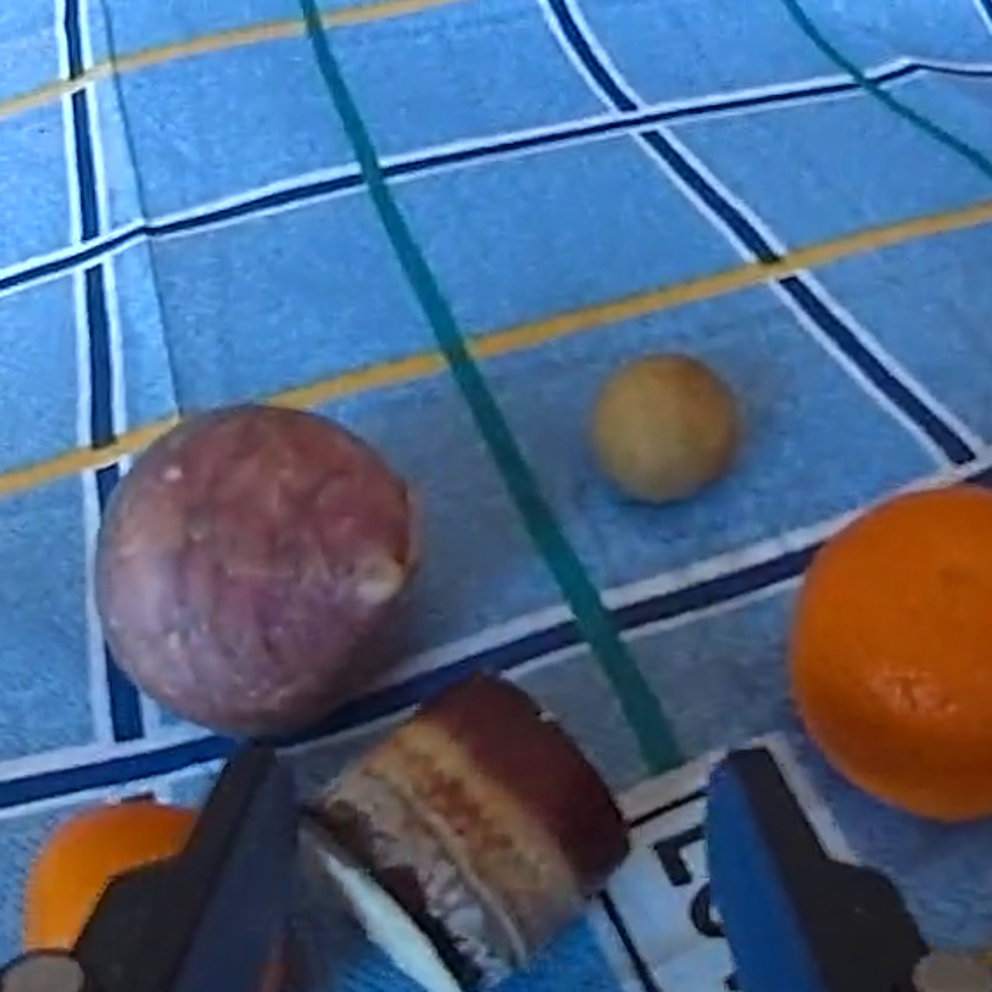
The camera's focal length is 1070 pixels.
Operator: Moving sideways at a steady speed, the small tan fruit near (665,432) would exit the picture quickest by heading which way, right or left?
Robot: right
Operator: If this photo were printed on thin paper and held up to a light, would the small orange near (72,863) look to the left or right of the purple round fruit near (258,589) when seen from the front?
Robot: left
Operator: If this photo were flipped horizontally, left to right, would the purple round fruit near (258,589) be on the right or left side of the small tan fruit near (665,432)?
Robot: right
Operator: Pulled directly away from the camera, would the small orange near (72,863) lead the way ahead of the small tan fruit near (665,432)?
Robot: no
